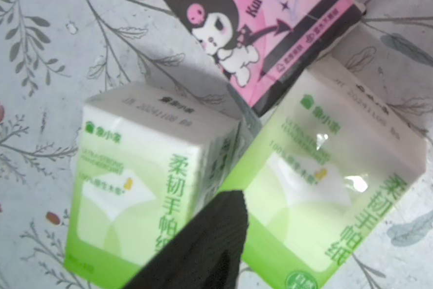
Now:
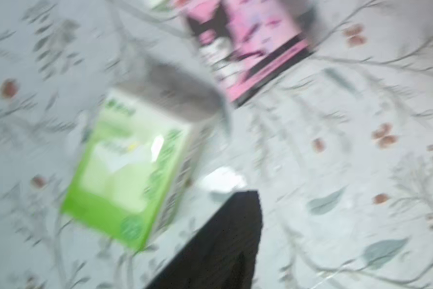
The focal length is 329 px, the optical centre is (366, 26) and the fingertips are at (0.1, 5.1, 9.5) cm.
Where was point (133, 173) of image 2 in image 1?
[138, 219]
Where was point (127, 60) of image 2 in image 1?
[116, 59]
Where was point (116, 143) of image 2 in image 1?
[107, 182]
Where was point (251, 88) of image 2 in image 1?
[277, 83]
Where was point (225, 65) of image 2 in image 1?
[230, 55]
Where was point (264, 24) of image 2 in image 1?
out of view
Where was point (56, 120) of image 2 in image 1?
[53, 144]
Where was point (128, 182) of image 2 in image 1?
[135, 231]
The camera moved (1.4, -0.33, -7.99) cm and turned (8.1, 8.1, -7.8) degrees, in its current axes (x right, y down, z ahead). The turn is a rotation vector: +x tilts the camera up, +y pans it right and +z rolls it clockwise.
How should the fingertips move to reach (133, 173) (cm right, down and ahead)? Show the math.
Same point in image 1: (138, 219)
Lens distortion: small
Corrected for the turn = (138, 219) rotated by (-8.1, -8.1, 7.8) degrees = (-4, 274)
Shift in x = -4 - 133 = -137 px
Pixels from centre = -4 - 366 = -370 px
Depth = (focal length * move right - pixels from centre * move ahead) / shift = (329 * 1.4 - (-370) * (-7.99)) / (-137) = (460.6 - 2956.3) / (-137) = -2495.7 / (-137) = 18.2 cm
Right of the camera ~ -12.9 cm
Down from the camera ~ 7.6 cm
From the fingertips = (right, down, depth) - fingertips = (-12.9, 7.6, 18.2) - (0.1, 5.1, 9.5) = (-13.0, 2.5, 8.7) cm
Between the fingers? no
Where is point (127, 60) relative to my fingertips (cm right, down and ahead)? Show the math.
Same point in image 1: (116, 59)
Lens distortion: small
Corrected for the turn = (116, 59) rotated by (-8.1, -8.1, 7.8) degrees = (21, 71)
Shift in x = 21 - 127 = -106 px
Pixels from centre = 21 - 366 = -345 px
Depth = (focal length * move right - pixels from centre * move ahead) / shift = (329 * 1.4 - (-345) * (-7.99)) / (-106) = (460.6 - 2756.55) / (-106) = -2295.95 / (-106) = 21.7 cm
Right of the camera = (x - centre x) * depth / focal length = (127 - 366) * 21.7 / 329 = -15.8 cm
Down from the camera = (y - centre y) * depth / focal length = (60 - 26) * 21.7 / 329 = 2.2 cm
From the fingertips = (right, down, depth) - fingertips = (-15.8, 2.2, 21.7) - (0.1, 5.1, 9.5) = (-15.9, -2.9, 12.2) cm
Between the fingers? no
